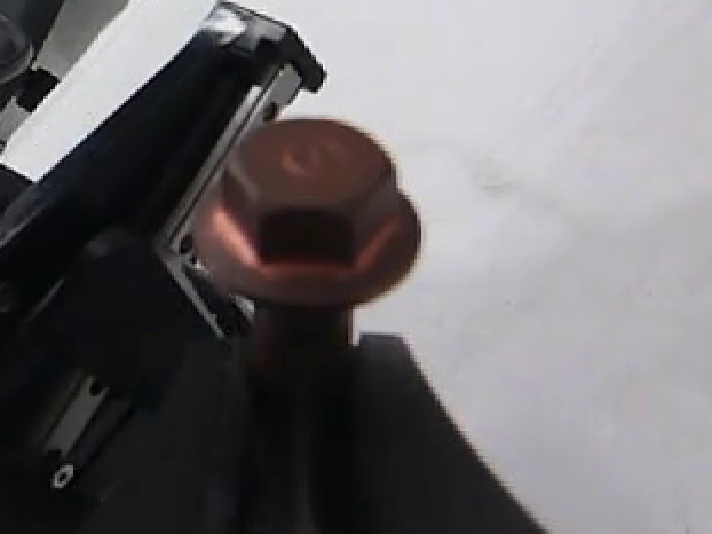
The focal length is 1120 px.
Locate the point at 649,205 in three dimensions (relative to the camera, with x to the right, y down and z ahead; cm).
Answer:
(7.4, -1.6, 29.1)

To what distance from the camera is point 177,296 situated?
0.16 meters

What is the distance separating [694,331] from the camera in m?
0.26

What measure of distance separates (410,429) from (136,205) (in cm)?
7.4

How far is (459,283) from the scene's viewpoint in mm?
326

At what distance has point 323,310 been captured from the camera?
0.10m

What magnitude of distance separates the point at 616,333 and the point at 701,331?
0.88 inches

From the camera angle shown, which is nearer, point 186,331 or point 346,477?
point 346,477

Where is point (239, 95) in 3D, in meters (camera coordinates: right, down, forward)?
(-0.017, -0.025, 0.165)

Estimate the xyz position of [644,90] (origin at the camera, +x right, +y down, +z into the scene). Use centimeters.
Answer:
(8.0, -4.9, 31.2)

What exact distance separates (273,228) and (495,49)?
0.945 ft

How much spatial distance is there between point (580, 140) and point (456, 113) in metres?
0.06

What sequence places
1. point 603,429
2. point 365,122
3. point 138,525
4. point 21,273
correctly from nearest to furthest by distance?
point 138,525 < point 21,273 < point 603,429 < point 365,122

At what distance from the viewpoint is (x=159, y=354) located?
161 mm

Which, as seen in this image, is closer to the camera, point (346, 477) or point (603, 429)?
point (346, 477)

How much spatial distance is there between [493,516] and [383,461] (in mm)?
11

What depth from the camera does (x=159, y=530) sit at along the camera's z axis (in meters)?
0.08

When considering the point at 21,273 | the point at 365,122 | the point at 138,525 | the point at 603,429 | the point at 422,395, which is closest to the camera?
the point at 138,525

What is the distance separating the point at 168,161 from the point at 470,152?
20.4 cm

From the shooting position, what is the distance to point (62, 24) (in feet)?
10.71

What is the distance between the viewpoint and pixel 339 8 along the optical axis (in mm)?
466

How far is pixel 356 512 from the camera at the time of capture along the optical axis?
3.80 inches

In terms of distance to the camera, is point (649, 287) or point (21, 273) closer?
point (21, 273)
